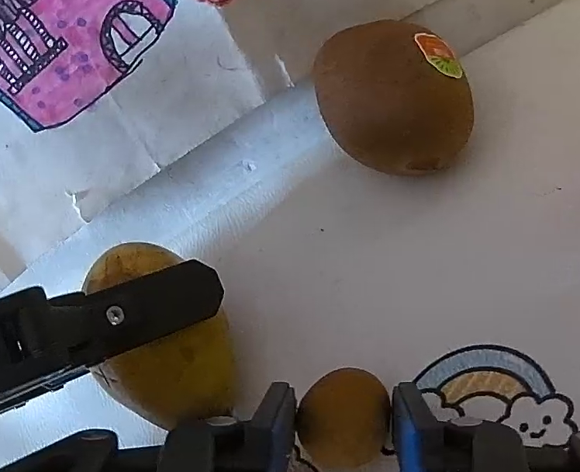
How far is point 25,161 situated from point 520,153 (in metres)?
0.19

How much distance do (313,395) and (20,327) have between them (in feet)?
0.24

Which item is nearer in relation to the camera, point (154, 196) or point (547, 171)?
point (547, 171)

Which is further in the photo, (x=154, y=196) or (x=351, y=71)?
(x=154, y=196)

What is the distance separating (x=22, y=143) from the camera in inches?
8.09

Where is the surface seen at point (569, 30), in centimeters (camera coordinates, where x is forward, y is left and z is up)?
(22.7, -12.3, 9.4)

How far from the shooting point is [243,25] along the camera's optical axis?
0.21m

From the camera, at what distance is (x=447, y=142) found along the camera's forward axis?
197 millimetres

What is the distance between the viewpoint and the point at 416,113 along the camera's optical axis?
0.19 meters

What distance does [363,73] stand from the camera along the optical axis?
0.20 m

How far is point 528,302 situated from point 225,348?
0.10 m

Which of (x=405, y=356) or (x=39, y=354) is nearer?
(x=39, y=354)

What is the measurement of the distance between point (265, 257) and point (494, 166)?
0.10m

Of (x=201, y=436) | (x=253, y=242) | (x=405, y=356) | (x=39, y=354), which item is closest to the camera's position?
(x=201, y=436)

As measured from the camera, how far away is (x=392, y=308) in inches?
7.56

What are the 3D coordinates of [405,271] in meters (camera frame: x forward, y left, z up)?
(0.198, -0.040, -0.012)

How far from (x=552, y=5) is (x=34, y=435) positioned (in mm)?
310

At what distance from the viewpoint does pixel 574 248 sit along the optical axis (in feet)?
0.57

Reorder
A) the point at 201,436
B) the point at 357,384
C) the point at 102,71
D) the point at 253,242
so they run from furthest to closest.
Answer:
1. the point at 253,242
2. the point at 102,71
3. the point at 357,384
4. the point at 201,436

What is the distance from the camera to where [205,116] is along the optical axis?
0.731 feet

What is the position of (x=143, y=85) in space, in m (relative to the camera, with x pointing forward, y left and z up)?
(0.208, 0.055, 0.056)

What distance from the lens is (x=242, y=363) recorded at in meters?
0.21

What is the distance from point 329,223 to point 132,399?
10.0cm
